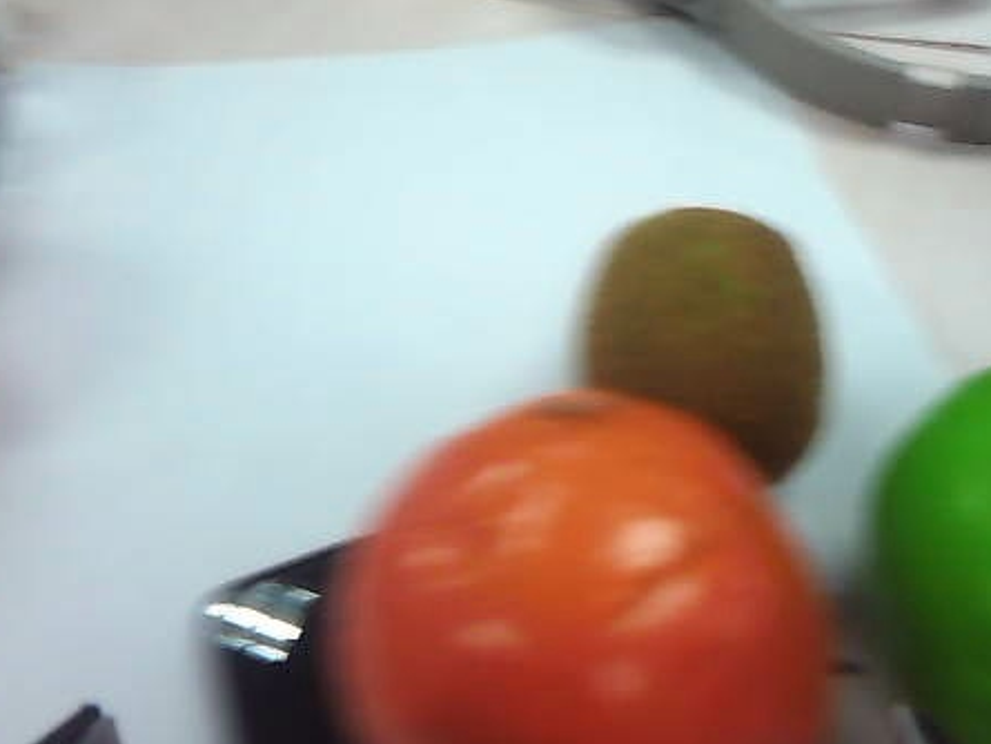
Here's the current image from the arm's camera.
Q1. Reading the image from its top edge downward, does the fruit at pixel (573, 651) come after the kiwi?
A: yes
B: no
A1. A

Q2. Would the horizontal pixel coordinate of the centre be smaller than that of the kiwi?
A: yes
B: no
A2. A

Q3. Sorting detections by x descending, would the kiwi come before or after an object sitting exactly at the image centre?
A: after
B: before
A3. B

Q4. With a depth crop keeping only points closer than some threshold, which of the kiwi or the fruit at pixel (573, 651) could be kept while the other is removed?
A: the fruit
B: the kiwi
A4. A

